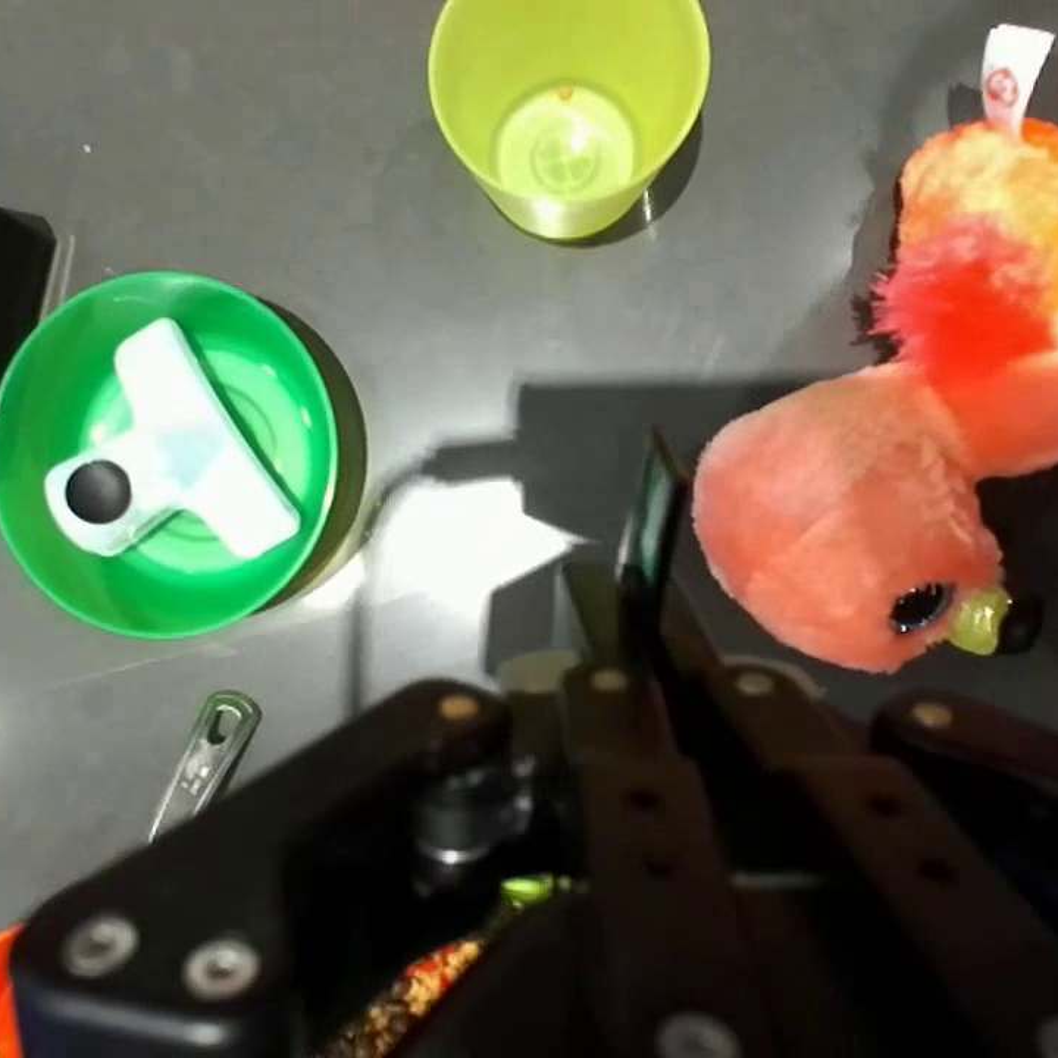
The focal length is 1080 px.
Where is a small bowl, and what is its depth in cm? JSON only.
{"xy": [152, 598], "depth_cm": 38.7}
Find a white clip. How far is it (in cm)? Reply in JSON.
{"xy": [202, 447], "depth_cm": 37.3}
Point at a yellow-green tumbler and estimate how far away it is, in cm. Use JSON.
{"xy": [569, 87], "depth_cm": 37.7}
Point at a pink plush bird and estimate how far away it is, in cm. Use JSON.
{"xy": [836, 513], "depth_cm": 30.3}
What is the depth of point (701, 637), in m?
0.143
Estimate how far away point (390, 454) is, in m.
0.393
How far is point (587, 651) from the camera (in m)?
0.143
